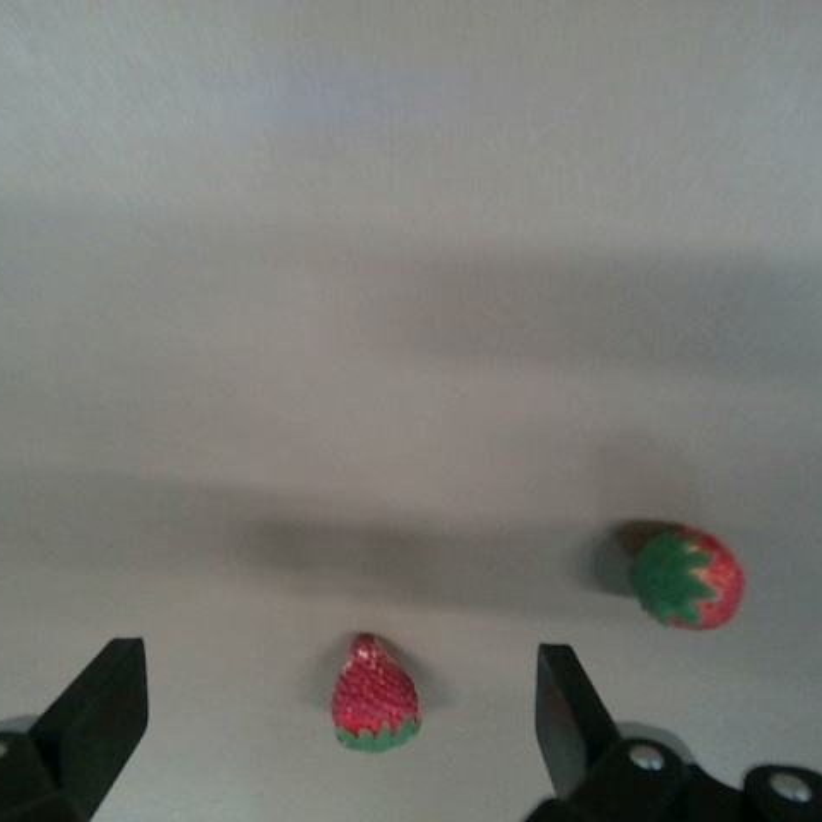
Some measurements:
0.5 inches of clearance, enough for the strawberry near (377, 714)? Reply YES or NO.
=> NO.
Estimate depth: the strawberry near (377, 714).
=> Roughly 21.9 centimetres.
